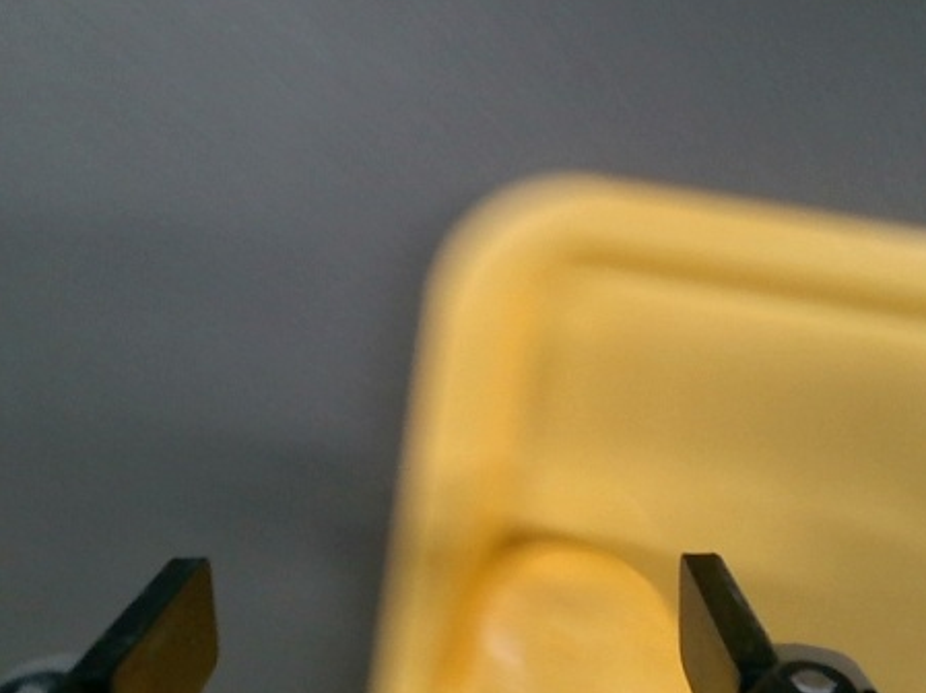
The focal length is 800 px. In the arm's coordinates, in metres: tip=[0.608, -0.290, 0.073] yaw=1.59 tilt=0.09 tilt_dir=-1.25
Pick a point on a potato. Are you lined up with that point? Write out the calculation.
Potato: at (557, 671)
Spot straight below the gripper: (479, 510)
Gap right in the image: about 0.021 m
Gap up in the image: about -0.034 m
Image right, in the arm's axes = (cos(yaw), sin(yaw)) = (cos(1.59), sin(1.59)) = (-0.019, 1.000)
Image up, in the arm's axes = (-sin(yaw), cos(yaw)) = (-1.000, -0.019)
Move = gap right * image right + gap up * image up = 0.021 * (-0.019, 1.000) + (-0.034) * (-1.000, -0.019) = (0.034, 0.022) m
New position = tip + move = (0.608, -0.290) + (0.034, 0.022) = (0.642, -0.268) m
Distance to move = sqrt(0.034^2 + 0.022^2) = 0.040 m
Lined up (within 0.02 m)? 0.040 >= 0.02, so no
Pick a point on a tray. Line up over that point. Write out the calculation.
Tray: at (821, 401)
Spot straight below the gripper: (479, 510)
Gap right in the image: about 0.095 m
Gap up in the image: about 0.027 m
Image right, in the arm's axes = (cos(yaw), sin(yaw)) = (cos(1.59), sin(1.59)) = (-0.019, 1.000)
Image up, in the arm's axes = (-sin(yaw), cos(yaw)) = (-1.000, -0.019)
Move = gap right * image right + gap up * image up = 0.095 * (-0.019, 1.000) + 0.027 * (-1.000, -0.019) = (-0.029, 0.094) m
New position = tip + move = (0.608, -0.290) + (-0.029, 0.094) = (0.579, -0.196) m
Distance to move = sqrt((-0.029)^2 + 0.094^2) = 0.098 m
Lined up before moving (within 0.02 m)? 0.098 >= 0.02, so no
